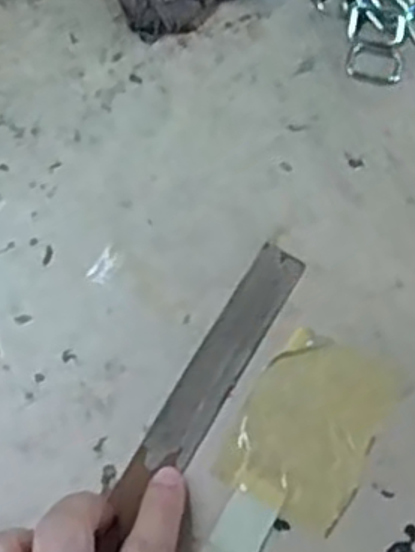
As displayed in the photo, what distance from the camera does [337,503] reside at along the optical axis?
37.1 centimetres

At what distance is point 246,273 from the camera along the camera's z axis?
0.40m

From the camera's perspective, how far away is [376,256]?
40.7 centimetres

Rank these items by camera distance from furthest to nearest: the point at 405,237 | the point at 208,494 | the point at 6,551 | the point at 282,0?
the point at 282,0 > the point at 405,237 > the point at 208,494 > the point at 6,551

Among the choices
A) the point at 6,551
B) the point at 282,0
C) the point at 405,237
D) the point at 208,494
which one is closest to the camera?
the point at 6,551

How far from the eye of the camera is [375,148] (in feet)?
1.41

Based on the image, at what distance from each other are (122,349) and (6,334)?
0.161 ft

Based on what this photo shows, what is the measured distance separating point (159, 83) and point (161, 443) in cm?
17.0

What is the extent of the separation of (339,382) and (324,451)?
0.03 m

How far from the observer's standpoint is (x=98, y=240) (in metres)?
0.41

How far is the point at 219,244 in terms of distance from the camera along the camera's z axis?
409 mm

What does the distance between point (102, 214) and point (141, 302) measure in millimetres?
45

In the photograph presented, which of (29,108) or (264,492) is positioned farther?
(29,108)

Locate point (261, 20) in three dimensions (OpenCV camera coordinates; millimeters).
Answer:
(27, -126, 455)

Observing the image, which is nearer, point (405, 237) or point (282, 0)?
point (405, 237)

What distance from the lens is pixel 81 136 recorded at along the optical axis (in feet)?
1.41

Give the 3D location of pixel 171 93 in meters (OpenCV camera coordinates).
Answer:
(-0.017, -0.087, 0.440)

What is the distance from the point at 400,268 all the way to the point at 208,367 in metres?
0.09

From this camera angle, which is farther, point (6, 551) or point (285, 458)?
point (285, 458)

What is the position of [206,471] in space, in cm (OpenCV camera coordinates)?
(-0.1, 7.6, 37.6)

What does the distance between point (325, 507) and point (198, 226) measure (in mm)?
127

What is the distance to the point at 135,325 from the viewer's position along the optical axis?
1.305 ft

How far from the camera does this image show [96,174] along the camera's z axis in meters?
0.42
